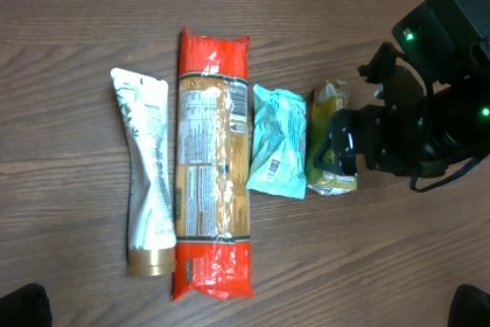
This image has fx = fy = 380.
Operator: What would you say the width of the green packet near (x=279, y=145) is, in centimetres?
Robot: I'd estimate 6 cm.
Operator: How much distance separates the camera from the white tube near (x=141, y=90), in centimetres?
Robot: About 40 cm from the camera.
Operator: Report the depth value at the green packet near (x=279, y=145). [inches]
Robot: I'd say 17 in.
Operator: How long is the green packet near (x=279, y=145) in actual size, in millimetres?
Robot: close to 123 mm
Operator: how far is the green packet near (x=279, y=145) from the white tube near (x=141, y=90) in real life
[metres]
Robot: The distance is about 0.16 m.
